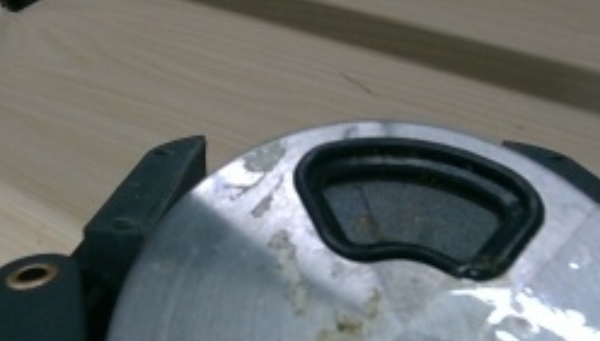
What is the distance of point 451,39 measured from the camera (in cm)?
33.4

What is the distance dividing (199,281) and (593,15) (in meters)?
0.371

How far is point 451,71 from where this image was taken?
12.26 inches

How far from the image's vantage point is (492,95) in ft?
0.962

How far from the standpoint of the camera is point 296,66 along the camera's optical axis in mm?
320

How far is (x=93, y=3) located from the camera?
38.6 cm

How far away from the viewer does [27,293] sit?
68 millimetres

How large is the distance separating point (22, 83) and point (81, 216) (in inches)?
4.95

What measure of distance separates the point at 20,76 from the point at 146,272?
0.308 meters

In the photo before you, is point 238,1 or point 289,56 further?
point 238,1

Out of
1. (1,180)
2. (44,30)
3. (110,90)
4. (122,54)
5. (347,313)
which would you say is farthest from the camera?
(44,30)

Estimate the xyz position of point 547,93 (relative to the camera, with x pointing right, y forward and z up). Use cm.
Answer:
(14.0, 29.4, 4.4)

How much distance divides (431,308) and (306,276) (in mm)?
15

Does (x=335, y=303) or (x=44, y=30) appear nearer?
(x=335, y=303)

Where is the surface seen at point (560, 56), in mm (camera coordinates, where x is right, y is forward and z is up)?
(160, 317, 70)

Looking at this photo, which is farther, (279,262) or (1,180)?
(1,180)

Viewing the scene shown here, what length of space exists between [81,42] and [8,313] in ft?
1.064

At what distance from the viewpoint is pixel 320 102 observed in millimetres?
295

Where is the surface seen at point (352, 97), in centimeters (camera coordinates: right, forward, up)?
(3.0, 29.7, 4.1)

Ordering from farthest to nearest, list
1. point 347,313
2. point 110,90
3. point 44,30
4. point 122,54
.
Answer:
point 44,30
point 122,54
point 110,90
point 347,313

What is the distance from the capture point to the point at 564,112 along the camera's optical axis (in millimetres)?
281

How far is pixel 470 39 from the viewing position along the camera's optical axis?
33.3cm
